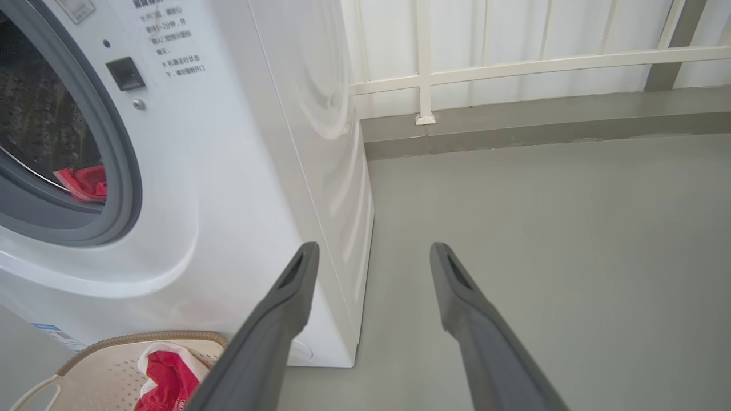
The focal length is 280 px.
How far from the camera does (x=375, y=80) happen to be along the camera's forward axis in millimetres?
1072

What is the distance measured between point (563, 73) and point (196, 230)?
4.446 feet

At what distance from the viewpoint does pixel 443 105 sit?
3.805 feet

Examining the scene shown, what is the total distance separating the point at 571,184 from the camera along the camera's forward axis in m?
0.758

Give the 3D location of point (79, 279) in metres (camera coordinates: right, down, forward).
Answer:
(-0.403, 0.073, 0.387)

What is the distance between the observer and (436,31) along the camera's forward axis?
965 millimetres

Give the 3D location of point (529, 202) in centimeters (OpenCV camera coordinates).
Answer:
(43.9, -6.9, 72.8)

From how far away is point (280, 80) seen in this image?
0.239m

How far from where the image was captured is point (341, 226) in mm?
415

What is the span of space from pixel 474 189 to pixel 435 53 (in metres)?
0.563

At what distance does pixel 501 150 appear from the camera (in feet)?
3.162

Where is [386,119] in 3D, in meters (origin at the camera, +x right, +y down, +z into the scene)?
(0.099, -0.458, 1.170)

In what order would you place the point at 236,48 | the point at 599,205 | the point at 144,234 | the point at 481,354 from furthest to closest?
the point at 599,205 → the point at 144,234 → the point at 236,48 → the point at 481,354

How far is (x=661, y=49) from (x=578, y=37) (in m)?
0.288

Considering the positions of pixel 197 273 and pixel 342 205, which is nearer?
pixel 197 273

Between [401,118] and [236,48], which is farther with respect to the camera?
[401,118]

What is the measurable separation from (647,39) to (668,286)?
96.7cm

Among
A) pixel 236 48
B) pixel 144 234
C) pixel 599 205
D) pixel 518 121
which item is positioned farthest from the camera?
pixel 518 121

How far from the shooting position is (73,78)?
0.208 metres

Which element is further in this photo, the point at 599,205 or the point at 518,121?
the point at 518,121

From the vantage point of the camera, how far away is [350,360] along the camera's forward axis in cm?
44.1

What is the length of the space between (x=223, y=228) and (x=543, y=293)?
1.806 feet

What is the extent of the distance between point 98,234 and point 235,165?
0.241 meters
